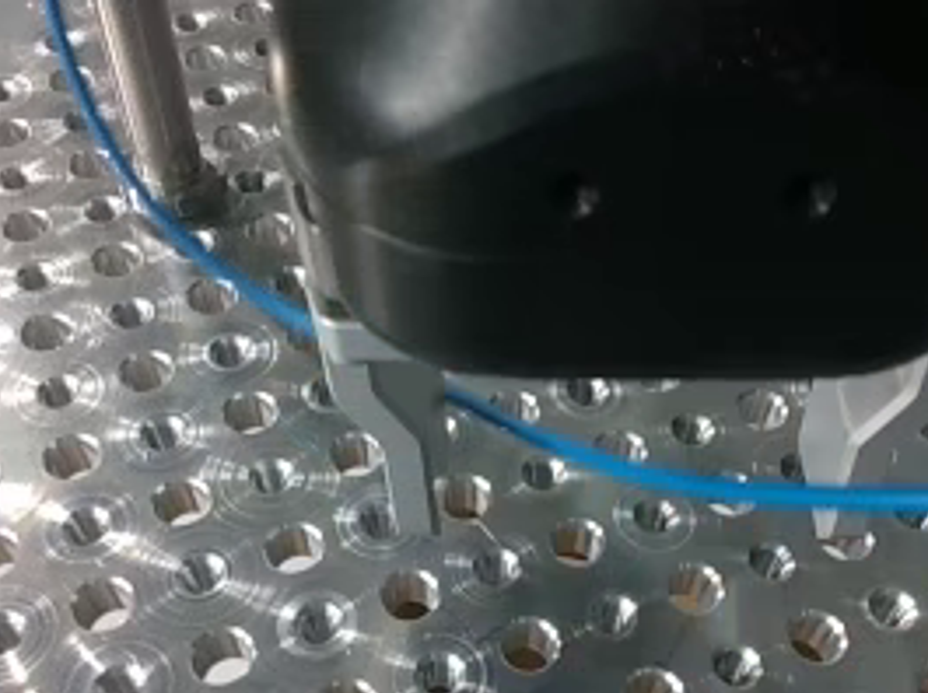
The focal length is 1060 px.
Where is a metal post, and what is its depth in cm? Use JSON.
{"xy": [173, 166], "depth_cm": 19.8}
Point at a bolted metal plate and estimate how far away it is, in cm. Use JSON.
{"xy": [138, 642], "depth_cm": 15.6}
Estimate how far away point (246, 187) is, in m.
0.214
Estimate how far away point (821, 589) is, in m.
0.171
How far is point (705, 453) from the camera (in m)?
0.184
